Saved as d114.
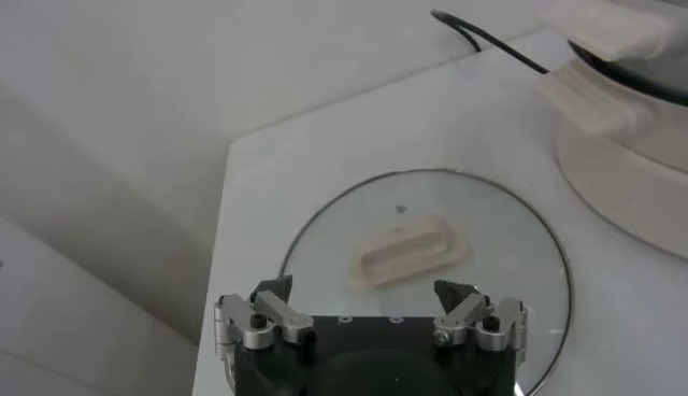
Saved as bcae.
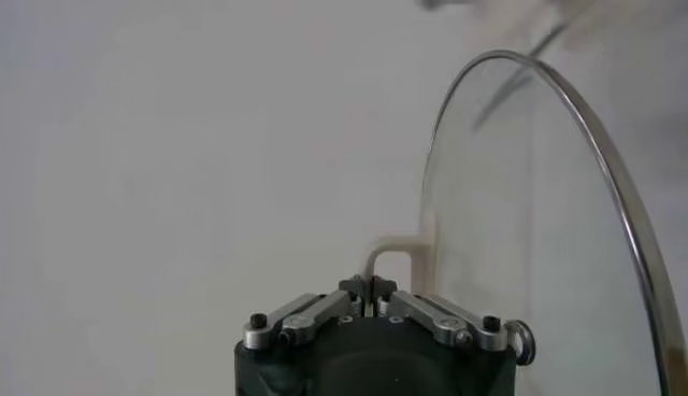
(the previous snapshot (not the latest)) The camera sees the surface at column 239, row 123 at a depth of 58 centimeters.
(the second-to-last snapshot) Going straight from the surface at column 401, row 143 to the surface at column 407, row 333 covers 35 centimeters.
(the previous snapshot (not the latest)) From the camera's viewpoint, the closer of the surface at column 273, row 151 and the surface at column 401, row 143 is the surface at column 401, row 143.
